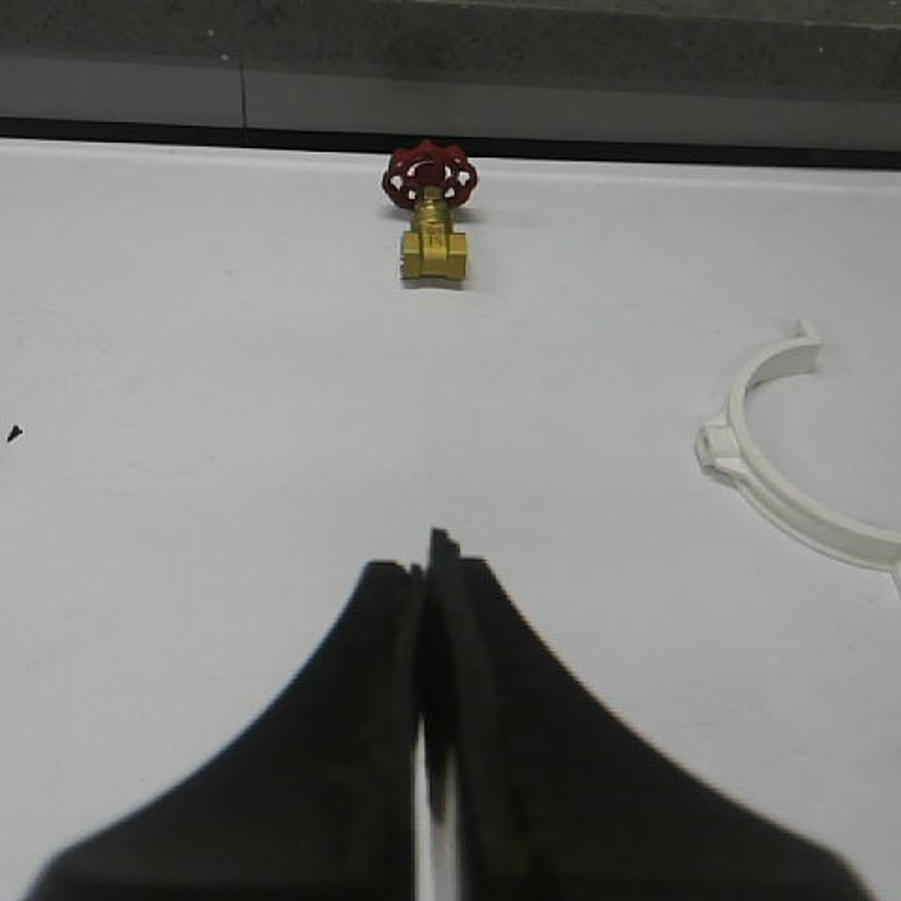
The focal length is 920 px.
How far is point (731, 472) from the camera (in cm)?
40.2
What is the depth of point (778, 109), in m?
0.562
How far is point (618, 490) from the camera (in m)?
0.402
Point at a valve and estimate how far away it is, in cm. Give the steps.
Pixel: (430, 179)
Edge pixels: (430, 141), (430, 274)
Apparent size = 274 - 141 = 133 px
Actual size ≈ 7.1 cm
Distance = focal length * actual size / apparent size = 920 * 7.1 / 133 = 49.1 cm
